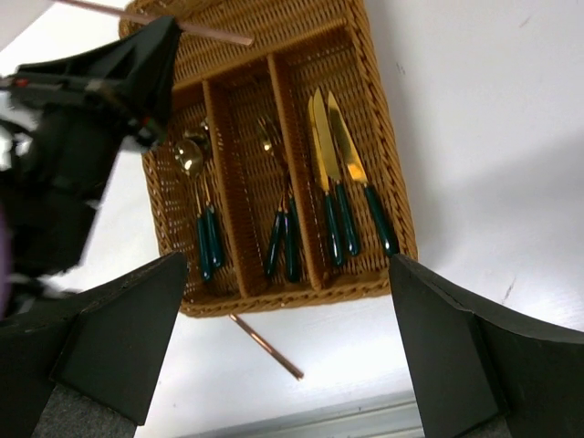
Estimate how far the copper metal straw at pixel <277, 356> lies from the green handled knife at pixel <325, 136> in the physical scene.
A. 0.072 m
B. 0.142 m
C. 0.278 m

C.

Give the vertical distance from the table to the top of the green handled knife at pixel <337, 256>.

0.020 m.

